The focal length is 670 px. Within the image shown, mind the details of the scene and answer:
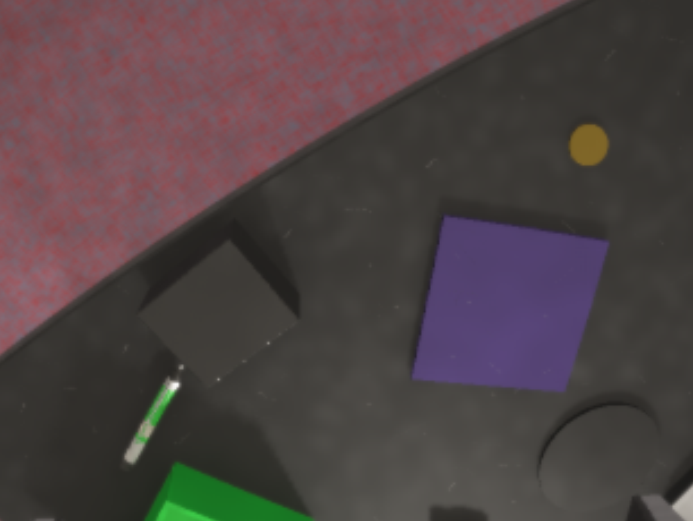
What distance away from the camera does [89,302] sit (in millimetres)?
378

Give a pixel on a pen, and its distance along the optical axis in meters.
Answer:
(150, 420), 0.399 meters

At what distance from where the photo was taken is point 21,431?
40.5 cm

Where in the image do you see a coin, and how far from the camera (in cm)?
[587, 146], 36.4 cm

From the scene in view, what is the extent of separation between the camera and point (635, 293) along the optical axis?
0.399m

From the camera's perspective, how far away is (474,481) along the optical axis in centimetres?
44.1

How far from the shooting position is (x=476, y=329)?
396 millimetres

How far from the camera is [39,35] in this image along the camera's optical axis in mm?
1148

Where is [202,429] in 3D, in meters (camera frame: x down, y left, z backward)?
(0.107, 0.093, -0.412)

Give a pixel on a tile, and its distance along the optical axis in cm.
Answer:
[506,304], 39.2 cm

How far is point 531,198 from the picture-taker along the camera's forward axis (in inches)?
14.75

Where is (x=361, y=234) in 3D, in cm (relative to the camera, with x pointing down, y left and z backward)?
(-1.5, -0.8, -37.6)

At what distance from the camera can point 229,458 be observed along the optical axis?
1.382 ft
